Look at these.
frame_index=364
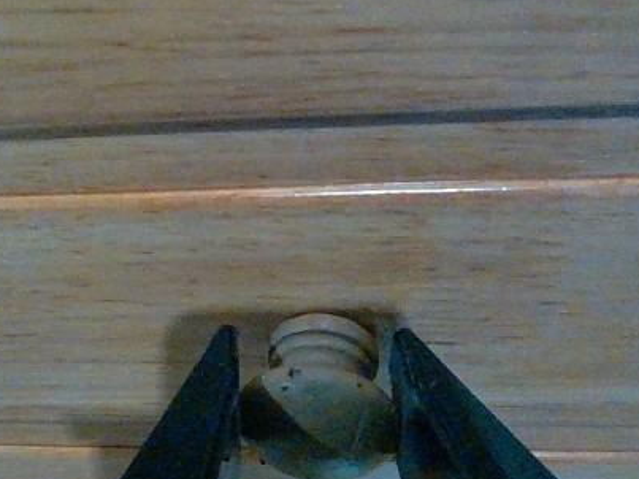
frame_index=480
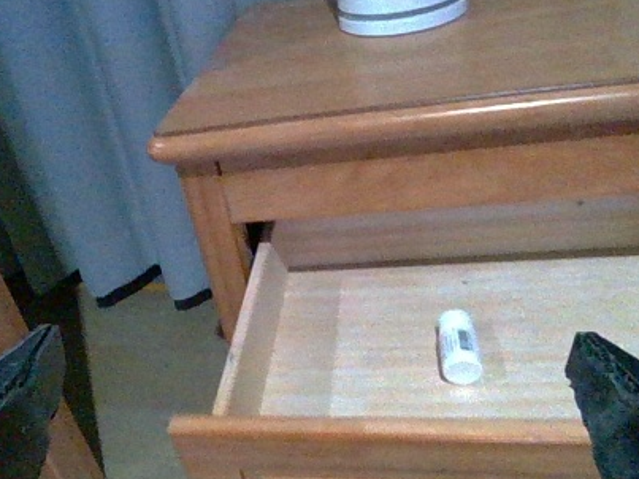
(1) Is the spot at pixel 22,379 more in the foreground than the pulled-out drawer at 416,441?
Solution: yes
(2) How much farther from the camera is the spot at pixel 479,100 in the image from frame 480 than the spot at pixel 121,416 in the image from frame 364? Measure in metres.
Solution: 0.339 meters
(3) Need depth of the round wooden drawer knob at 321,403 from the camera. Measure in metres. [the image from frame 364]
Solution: 0.090 meters
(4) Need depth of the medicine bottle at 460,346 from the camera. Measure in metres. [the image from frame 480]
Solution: 0.515 meters
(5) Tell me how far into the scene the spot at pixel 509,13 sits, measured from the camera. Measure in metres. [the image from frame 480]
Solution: 0.629 meters
